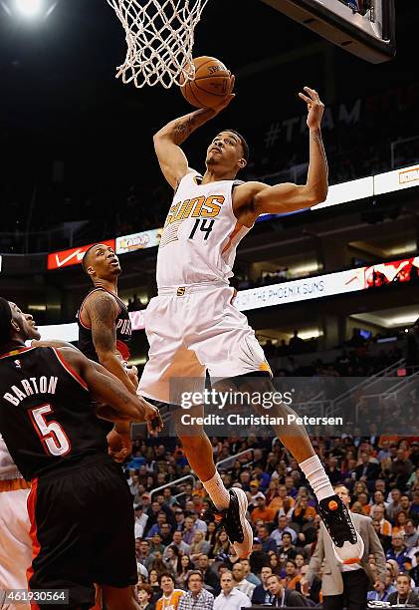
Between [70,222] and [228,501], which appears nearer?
[228,501]

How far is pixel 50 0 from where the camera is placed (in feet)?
59.1

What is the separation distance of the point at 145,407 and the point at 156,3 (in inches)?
97.0

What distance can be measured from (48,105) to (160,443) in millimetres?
10280

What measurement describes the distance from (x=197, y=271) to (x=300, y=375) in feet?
46.2

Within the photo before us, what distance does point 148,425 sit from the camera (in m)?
3.81

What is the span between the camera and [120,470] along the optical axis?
3541mm

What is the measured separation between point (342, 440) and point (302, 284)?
6.75 meters

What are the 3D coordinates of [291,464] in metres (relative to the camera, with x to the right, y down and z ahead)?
(1.15, 2.24, 12.80)

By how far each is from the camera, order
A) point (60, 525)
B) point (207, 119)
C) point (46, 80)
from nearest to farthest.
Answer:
point (60, 525) → point (207, 119) → point (46, 80)

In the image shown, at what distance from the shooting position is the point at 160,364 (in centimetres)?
484

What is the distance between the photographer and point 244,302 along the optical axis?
66.7ft

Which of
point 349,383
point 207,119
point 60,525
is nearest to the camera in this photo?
point 60,525

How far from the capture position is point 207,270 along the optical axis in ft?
16.0

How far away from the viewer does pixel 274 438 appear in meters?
14.2

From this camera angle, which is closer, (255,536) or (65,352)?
(65,352)

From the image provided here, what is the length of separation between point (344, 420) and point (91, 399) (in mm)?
11414

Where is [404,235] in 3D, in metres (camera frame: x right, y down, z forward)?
(4.66, -1.65, 21.78)

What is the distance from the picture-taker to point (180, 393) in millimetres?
4965

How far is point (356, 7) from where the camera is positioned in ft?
16.2

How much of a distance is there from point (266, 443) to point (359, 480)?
10.9 ft

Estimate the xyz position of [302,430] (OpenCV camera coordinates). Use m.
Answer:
(0.47, 0.63, 4.63)

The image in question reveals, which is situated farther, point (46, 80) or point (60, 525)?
point (46, 80)
